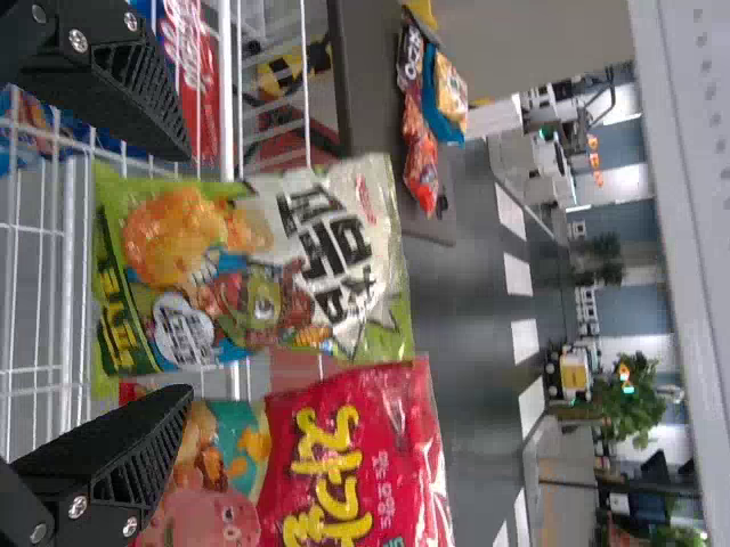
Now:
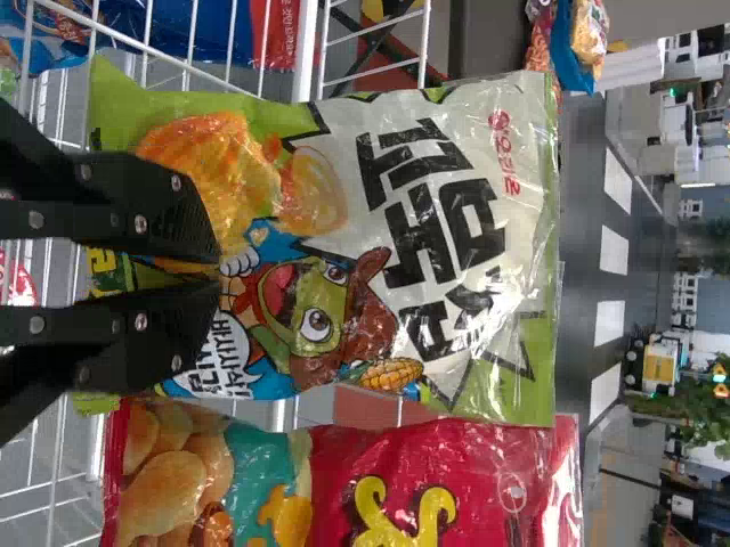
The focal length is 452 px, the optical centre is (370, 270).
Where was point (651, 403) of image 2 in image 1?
[574, 410]
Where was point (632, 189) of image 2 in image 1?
[524, 218]
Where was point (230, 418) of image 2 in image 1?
[207, 397]
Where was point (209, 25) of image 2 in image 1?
hidden
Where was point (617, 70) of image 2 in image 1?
[490, 119]
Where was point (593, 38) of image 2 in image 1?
[455, 101]
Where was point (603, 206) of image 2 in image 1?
[501, 235]
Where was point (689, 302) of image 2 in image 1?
[590, 312]
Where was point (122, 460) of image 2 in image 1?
hidden
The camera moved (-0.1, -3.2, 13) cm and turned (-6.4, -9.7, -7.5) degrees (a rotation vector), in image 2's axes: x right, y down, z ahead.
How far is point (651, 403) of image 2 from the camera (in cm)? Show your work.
Match in image 1: (574, 410)
Lens distortion: small
Without the rotation = (574, 410) rotated by (6.4, 9.7, 7.5) degrees = (647, 398)
Parallax in y = 398 - 403 = -5 px, too small to triangulate
Estimated depth ≈ 642.7 cm
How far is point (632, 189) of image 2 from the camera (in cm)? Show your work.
Match in image 1: (524, 218)
Lens distortion: small
Without the rotation = (524, 218) rotated by (6.4, 9.7, 7.5) degrees = (629, 188)
Parallax in x = 629 - 632 = -3 px, too small to triangulate
Estimated depth ≈ 647.1 cm
